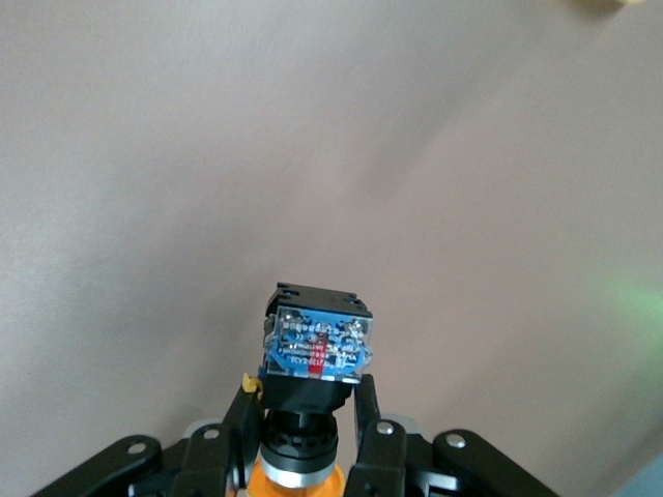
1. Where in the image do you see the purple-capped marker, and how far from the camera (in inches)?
There isn't a purple-capped marker in this view.
